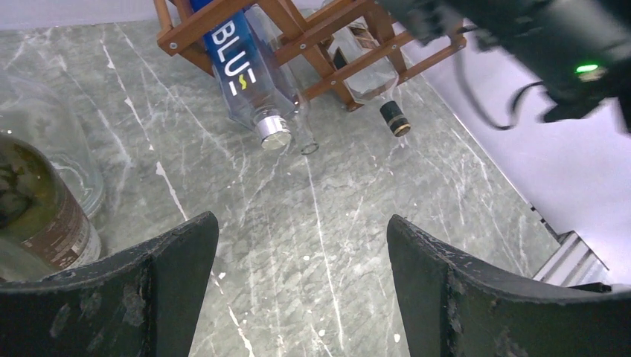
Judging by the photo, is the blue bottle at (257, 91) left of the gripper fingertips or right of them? Left.
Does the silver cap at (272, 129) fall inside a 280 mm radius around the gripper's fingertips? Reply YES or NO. YES.
